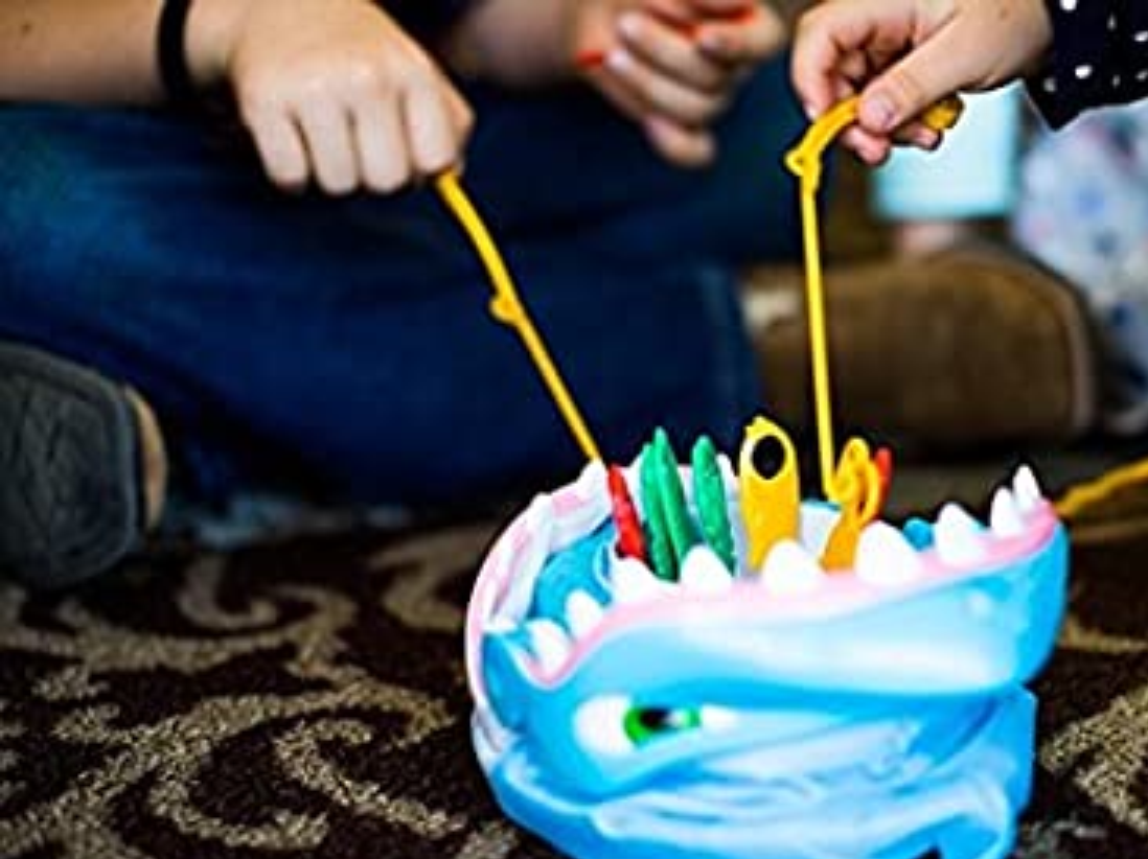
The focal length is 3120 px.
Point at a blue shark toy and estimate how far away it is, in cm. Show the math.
Location: (770, 691)
Opposite edges: (475, 691), (1033, 697)
Apparent span = √((1033 - 475)² + (697 - 691)²) = 558 px
Actual span ≈ 18.0 cm
Distance = focal length · actual span / apparent span = 3120 · 18.0 / 558 = 100.6 cm
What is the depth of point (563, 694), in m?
1.003
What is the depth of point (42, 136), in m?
1.405
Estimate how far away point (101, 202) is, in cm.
140.0
